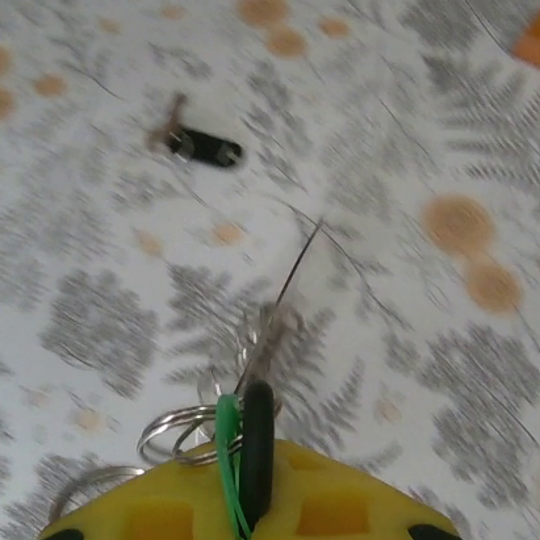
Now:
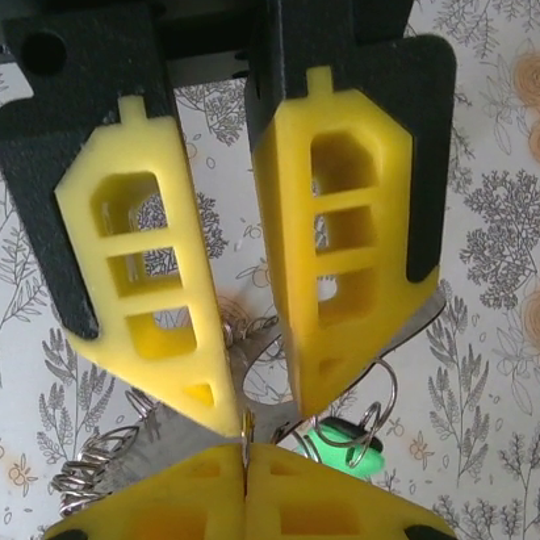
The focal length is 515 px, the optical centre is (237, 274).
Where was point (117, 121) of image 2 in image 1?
moved
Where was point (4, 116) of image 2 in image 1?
moved
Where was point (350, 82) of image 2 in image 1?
moved
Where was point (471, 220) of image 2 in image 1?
[434, 403]
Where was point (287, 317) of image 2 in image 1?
moved
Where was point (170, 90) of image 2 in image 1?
moved
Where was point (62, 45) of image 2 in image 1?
moved
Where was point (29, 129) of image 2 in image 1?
moved
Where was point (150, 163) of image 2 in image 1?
moved
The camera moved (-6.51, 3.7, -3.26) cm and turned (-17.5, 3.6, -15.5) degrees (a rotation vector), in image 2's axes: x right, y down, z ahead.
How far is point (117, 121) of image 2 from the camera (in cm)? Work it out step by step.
Match in image 1: it moved, so can't triangulate
Depth ≈ 7.4 cm
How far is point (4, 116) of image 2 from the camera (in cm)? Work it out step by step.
Match in image 1: it moved, so can't triangulate
Depth ≈ 7.2 cm
